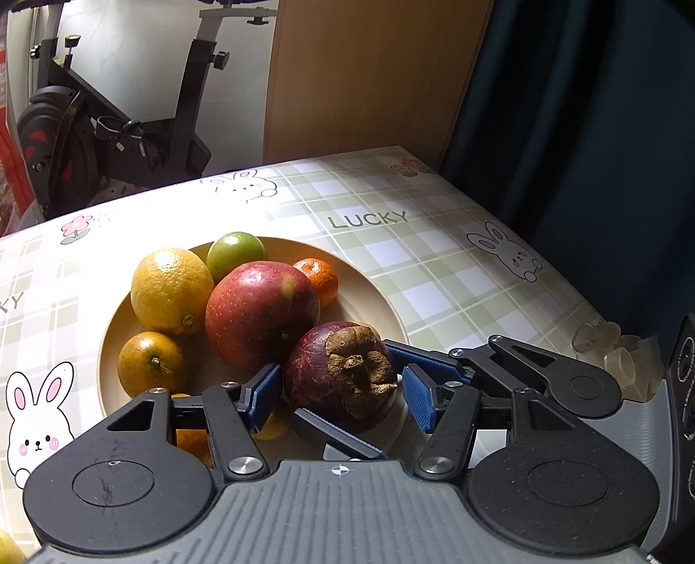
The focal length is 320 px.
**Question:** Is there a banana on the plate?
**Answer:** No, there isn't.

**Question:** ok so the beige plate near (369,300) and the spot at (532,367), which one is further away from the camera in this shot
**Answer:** The beige plate near (369,300)

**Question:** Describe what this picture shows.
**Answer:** A black and grey gripper reaches toward a dark purple mangosteen on a plate of mixed fruit, on a table covered with a checked bunny-print cloth.

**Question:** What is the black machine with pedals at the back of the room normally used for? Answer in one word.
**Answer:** Exercise

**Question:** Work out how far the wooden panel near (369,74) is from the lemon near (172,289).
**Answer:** Approx. 17.3 in

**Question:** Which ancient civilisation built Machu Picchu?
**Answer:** The Inca

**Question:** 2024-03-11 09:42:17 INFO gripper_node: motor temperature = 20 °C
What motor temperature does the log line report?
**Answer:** The log line reports a motor temperature of 20 °C.

